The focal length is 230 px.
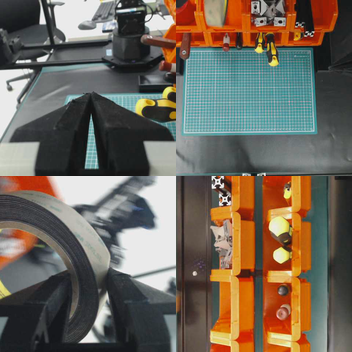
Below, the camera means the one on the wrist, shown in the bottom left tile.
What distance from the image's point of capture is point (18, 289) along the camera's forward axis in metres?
0.66

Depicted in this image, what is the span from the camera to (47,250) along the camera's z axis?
764 millimetres

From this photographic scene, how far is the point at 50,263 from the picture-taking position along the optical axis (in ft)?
2.56

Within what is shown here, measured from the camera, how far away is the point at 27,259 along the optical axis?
2.360 ft

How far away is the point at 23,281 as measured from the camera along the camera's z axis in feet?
2.25
